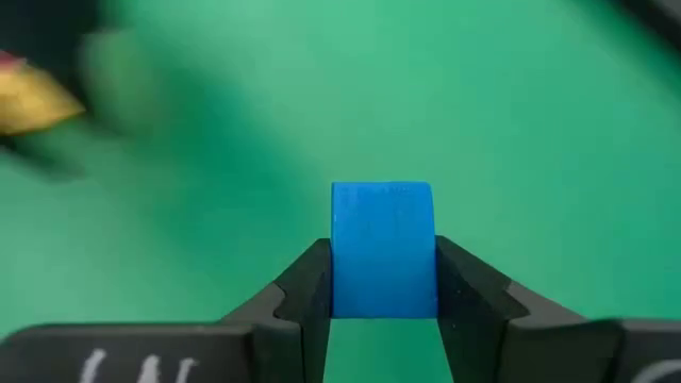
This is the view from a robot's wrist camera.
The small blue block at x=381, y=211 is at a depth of 3.7 inches.
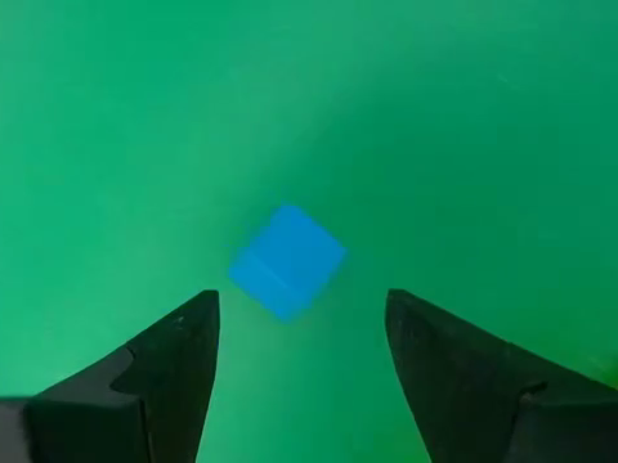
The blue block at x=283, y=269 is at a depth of 5.9 inches.
